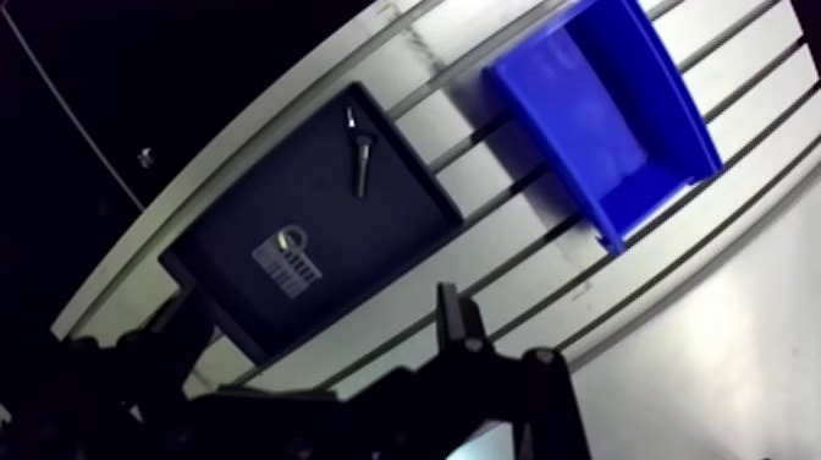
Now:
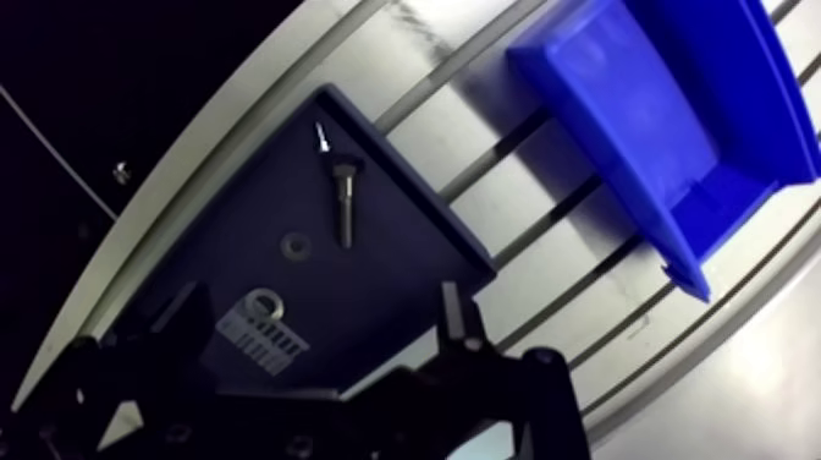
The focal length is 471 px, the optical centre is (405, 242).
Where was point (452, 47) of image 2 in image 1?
[446, 63]
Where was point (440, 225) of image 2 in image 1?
[427, 188]
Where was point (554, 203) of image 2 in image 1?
[512, 181]
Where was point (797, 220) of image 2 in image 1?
[724, 218]
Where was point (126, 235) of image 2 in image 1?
[192, 177]
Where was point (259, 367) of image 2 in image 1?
[281, 290]
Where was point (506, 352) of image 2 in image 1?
[472, 297]
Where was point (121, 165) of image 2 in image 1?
[146, 151]
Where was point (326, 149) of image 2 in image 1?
[353, 125]
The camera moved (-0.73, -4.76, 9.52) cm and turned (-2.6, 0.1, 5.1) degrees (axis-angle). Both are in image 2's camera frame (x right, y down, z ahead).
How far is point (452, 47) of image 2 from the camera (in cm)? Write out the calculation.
Match in image 1: (446, 63)
Lens distortion: too large to triangulate
Estimated depth ≈ 21.6 cm
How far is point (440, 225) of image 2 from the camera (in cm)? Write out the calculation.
Match in image 1: (427, 188)
Lens distortion: small
With the camera's turn undone = (427, 188) rotated by (2.6, -0.1, -5.1) degrees = (420, 165)
Parallax in y = 165 - 225 = -60 px
Pixels from centre = 165 - 242 = -77 px
Depth = (focal length × move down - pixels from centre × move ahead) / parallax = (471 × (-4.76) - (-77) × 9.52) / (-60) = (-2241.96 - (-733.04)) / (-60) = -1508.92 / (-60) = 25.1 cm
